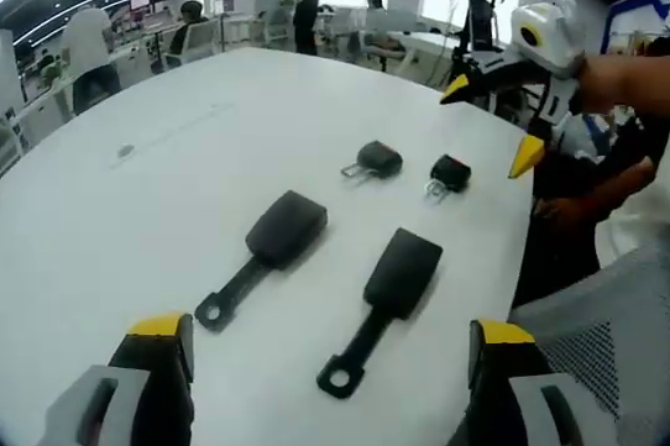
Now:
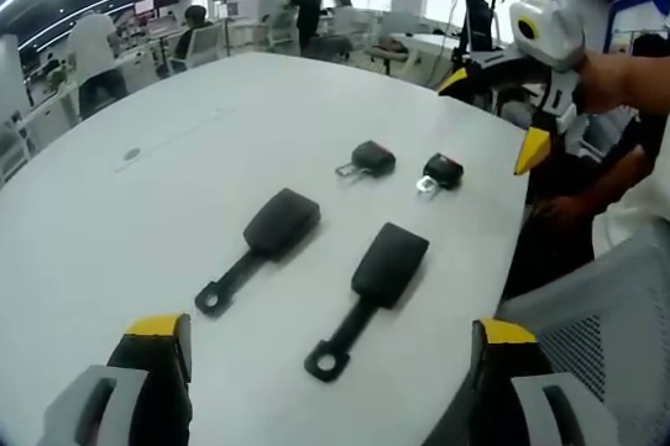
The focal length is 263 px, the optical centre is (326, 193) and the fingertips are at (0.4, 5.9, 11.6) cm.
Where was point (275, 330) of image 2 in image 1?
[283, 344]
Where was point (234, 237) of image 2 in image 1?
[236, 241]
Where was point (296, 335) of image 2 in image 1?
[305, 349]
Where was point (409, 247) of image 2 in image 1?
[423, 254]
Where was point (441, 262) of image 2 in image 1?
[453, 269]
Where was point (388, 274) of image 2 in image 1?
[402, 283]
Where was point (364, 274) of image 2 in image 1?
[376, 284]
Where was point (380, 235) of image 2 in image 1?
[392, 242]
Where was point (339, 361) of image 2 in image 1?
[353, 376]
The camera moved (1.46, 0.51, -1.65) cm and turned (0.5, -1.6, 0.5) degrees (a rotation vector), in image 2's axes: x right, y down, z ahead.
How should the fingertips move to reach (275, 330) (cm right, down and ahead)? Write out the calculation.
In image 1: (283, 344)
Lens distortion: large, but it mostly cancels out here
Corrected for the turn = (283, 344) rotated by (-0.5, 1.6, -0.5) degrees = (292, 347)
Shift in x = 292 - 275 = 17 px
Pixels from centre = 292 - 326 = -34 px
Depth = (focal length * move right - pixels from centre * move ahead) / shift = (263 * 1.46 - (-34) * (-1.65)) / 17 = (383.98 - 56.1) / 17 = 327.88 / 17 = 19.3 cm
Right of the camera: about -4.3 cm
Down from the camera: about 11.3 cm
Offset = (right, down, depth) - fingertips = (-4.3, 11.3, 19.3) - (0.4, 5.9, 11.6) = (-4.7, 5.4, 7.7) cm
Between the fingers? no
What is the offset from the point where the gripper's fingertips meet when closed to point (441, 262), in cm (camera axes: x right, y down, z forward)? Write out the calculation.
In image 1: (453, 269)
Lens distortion: too large to triangulate
Estimated depth: about 24.6 cm
Right of the camera: about 11.9 cm
Down from the camera: about 7.1 cm
Offset = (right, down, depth) - fingertips = (11.9, 7.1, 24.6) - (0.4, 5.9, 11.6) = (11.5, 1.2, 13.0) cm
Between the fingers? no
